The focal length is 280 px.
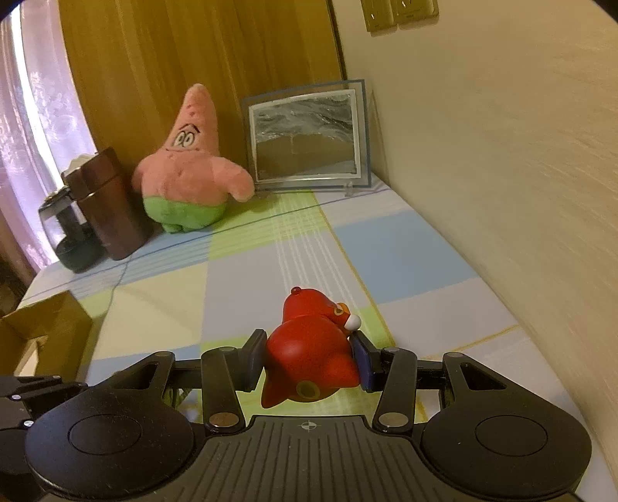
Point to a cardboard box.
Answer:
(43, 332)

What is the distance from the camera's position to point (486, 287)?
0.810 feet

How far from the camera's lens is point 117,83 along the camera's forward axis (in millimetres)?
365

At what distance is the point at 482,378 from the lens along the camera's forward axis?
0.232ft

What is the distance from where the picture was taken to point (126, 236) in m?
0.45

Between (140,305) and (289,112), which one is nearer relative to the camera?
(140,305)

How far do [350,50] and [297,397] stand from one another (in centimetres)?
51.2

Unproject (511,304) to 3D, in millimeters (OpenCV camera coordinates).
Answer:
(190, 35, 221)

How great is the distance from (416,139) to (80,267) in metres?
0.63

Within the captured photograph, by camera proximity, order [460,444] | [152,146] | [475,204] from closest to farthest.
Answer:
[460,444], [475,204], [152,146]

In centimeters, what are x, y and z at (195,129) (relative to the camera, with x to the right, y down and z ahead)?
(-18.3, -22.3, 40.8)

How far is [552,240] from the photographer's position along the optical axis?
154 mm

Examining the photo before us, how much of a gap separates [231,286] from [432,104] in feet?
1.01

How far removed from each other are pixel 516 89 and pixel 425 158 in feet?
0.58

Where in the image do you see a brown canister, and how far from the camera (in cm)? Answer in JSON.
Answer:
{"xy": [108, 205], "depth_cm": 41.0}

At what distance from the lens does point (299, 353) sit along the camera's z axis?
11.4 cm

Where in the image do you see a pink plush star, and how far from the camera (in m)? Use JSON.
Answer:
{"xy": [189, 170], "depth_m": 0.393}

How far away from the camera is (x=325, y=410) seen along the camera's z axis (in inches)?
7.75

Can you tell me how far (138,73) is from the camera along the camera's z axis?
0.37m

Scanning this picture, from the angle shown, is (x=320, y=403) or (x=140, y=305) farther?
(x=140, y=305)

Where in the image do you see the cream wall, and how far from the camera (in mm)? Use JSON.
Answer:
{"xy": [502, 174], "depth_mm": 191}
